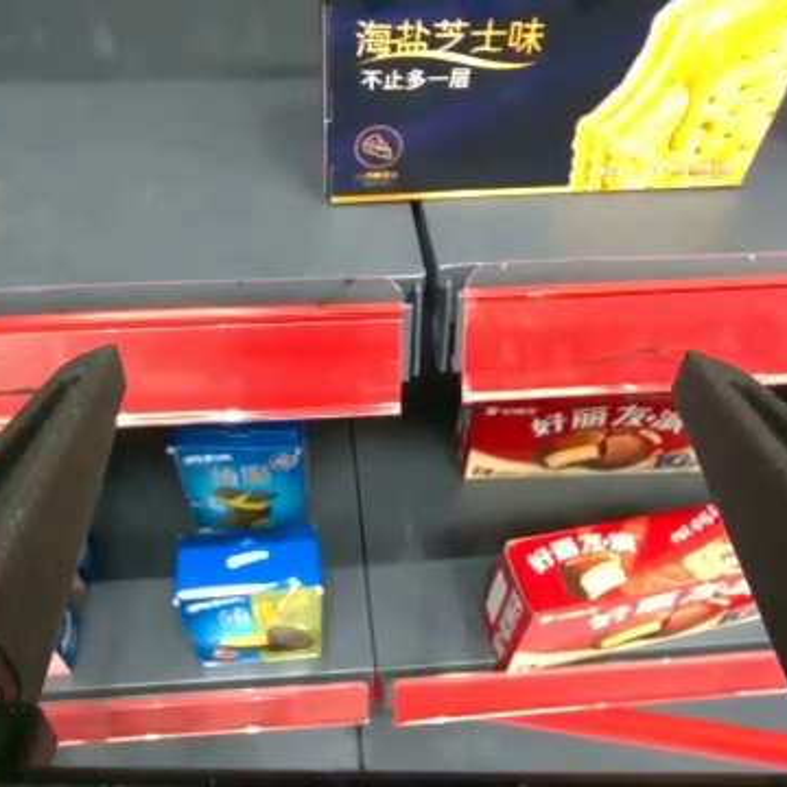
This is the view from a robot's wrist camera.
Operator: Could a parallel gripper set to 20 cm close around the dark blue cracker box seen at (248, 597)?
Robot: yes
